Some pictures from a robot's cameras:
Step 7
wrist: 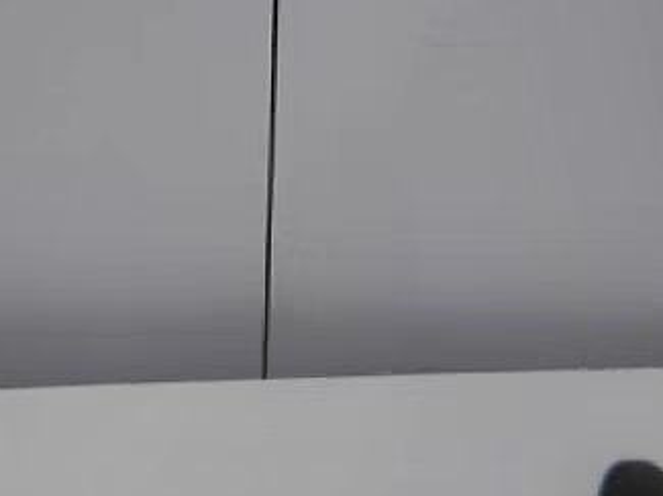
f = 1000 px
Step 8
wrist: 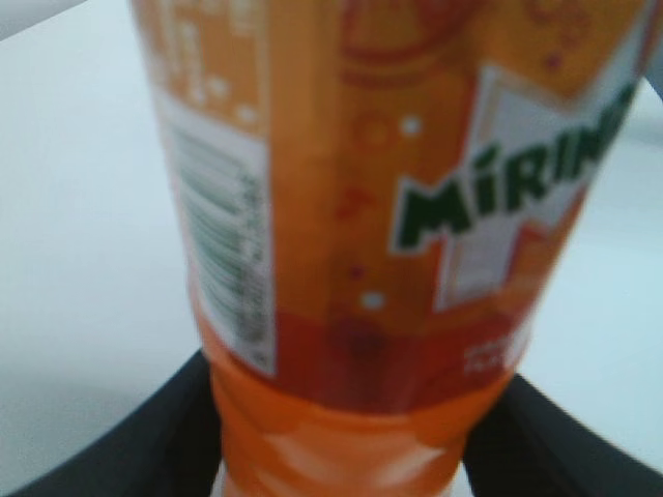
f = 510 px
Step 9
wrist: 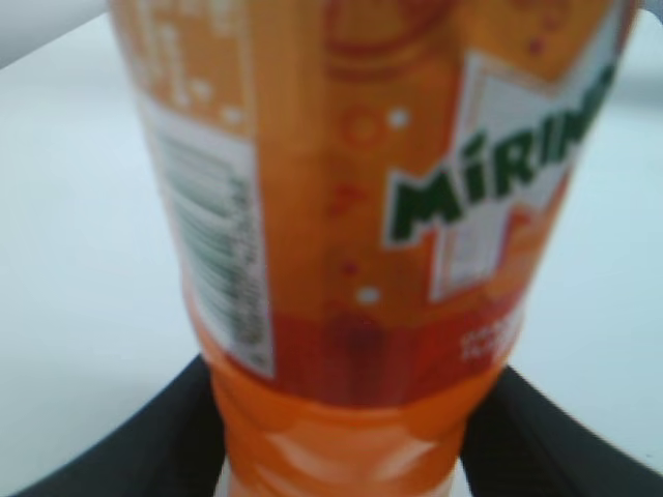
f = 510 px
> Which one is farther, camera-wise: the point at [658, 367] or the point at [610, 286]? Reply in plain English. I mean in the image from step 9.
The farther one is the point at [610, 286].
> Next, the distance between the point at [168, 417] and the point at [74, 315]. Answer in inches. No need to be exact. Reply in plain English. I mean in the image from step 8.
Looks like 4 inches.
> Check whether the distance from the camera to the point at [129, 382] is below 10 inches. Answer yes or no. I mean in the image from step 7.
No
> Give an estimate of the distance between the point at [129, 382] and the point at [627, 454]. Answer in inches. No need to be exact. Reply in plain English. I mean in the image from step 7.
Around 12 inches.
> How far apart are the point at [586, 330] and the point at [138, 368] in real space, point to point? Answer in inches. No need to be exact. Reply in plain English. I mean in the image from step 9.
They're about 6 inches apart.
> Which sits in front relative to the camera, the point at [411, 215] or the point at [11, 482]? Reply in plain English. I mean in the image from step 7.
The point at [11, 482] is closer.
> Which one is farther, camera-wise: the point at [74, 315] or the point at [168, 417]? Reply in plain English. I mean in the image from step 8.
The point at [74, 315] is further.
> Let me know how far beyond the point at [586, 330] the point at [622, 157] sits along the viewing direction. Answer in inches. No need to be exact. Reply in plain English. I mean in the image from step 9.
3 inches more distance.
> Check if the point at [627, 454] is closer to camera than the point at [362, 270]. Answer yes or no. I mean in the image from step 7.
Yes
